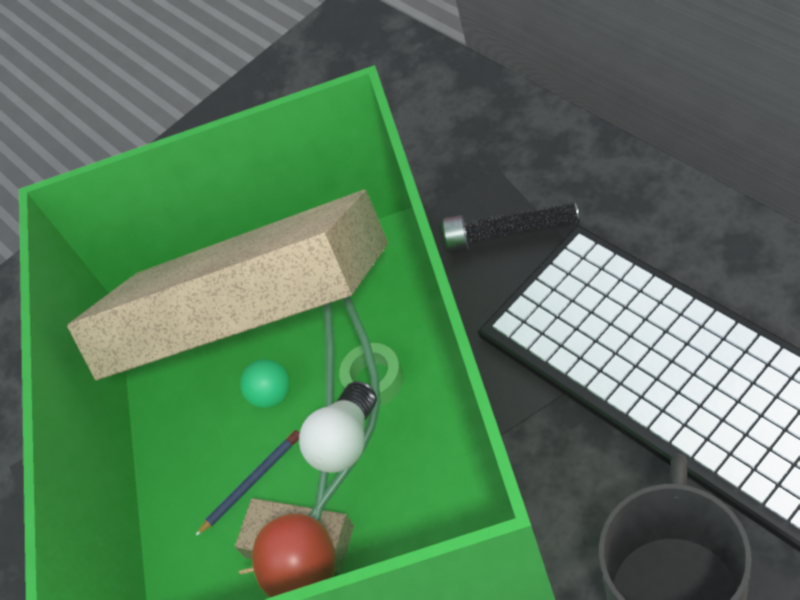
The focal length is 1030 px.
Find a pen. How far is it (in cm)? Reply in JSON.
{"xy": [250, 481], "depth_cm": 81.1}
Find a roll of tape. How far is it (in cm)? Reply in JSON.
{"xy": [383, 358], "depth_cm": 83.9}
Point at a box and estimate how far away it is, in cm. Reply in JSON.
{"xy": [232, 286], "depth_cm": 71.6}
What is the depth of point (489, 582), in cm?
62.5
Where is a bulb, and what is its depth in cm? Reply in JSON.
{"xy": [338, 429], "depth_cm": 70.0}
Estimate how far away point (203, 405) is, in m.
0.870
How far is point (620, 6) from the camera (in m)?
1.067
